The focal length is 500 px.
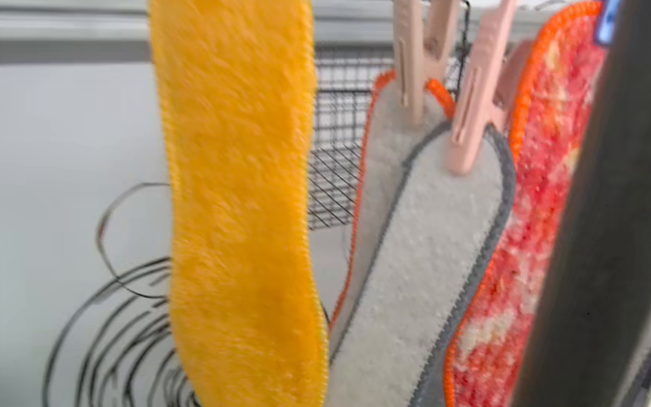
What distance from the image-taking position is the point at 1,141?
425mm

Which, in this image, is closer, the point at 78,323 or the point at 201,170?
the point at 201,170

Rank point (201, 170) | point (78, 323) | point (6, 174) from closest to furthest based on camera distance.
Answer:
point (201, 170) → point (6, 174) → point (78, 323)

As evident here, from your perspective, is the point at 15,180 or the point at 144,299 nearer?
the point at 15,180

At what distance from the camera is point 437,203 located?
0.576ft

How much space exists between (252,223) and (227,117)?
3.3 centimetres

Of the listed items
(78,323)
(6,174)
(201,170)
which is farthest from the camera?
(78,323)

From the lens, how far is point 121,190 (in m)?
0.479

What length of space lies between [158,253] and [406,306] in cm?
38.5

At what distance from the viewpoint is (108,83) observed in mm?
443

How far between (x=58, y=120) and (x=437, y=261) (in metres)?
0.369

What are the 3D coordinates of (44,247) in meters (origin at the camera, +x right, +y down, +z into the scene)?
(-0.239, 0.040, 0.465)

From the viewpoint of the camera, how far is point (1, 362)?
0.478 m

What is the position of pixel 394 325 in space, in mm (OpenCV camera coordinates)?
(26, 43, 181)

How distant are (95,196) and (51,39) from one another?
130 millimetres

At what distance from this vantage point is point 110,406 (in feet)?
1.761

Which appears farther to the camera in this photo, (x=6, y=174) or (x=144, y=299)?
(x=144, y=299)

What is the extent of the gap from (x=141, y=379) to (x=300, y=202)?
455 mm

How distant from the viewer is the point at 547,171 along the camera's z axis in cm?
19.6

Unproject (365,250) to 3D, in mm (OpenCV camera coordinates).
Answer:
(16, 18, 194)

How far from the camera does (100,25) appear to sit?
1.288 ft

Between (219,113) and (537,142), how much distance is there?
0.390 ft

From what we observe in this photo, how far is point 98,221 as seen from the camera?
0.478m
